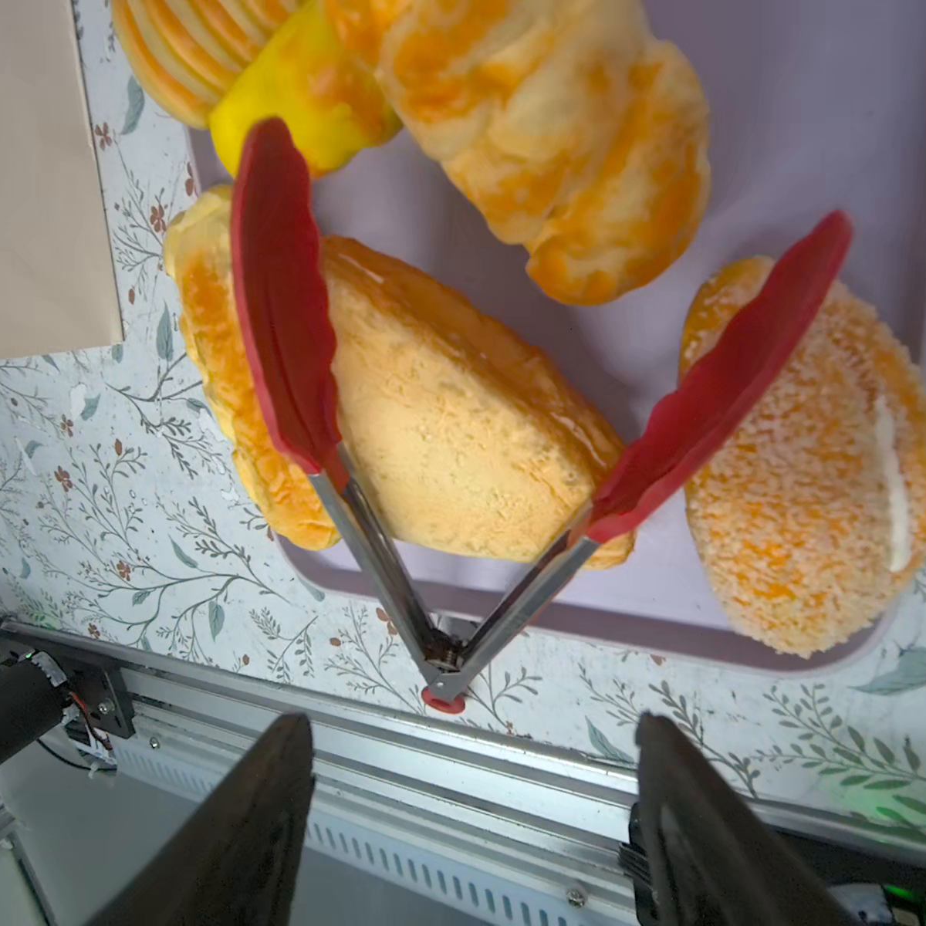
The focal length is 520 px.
What left-right and up-down translation of the end effector aligns it with the lilac tray @ column 827, row 82, leaving depth alone?
A: 100 millimetres right and 109 millimetres up B: 100 millimetres left and 109 millimetres up C: 100 millimetres right and 109 millimetres down D: 100 millimetres left and 109 millimetres down
Answer:
A
In the approach direction, what's the distance between the fingertips and the lilac tray @ column 827, row 82?
A: 31 millimetres B: 204 millimetres C: 58 millimetres D: 109 millimetres
Answer:
D
Work out how far left or right the bread @ column 812, row 525 is from the claw.
A: 86 millimetres right B: 86 millimetres left
Answer:
A
Up or down, in the image from the gripper's camera, to point the fingers at the bread @ column 812, row 525?
A: down B: up
Answer:
B
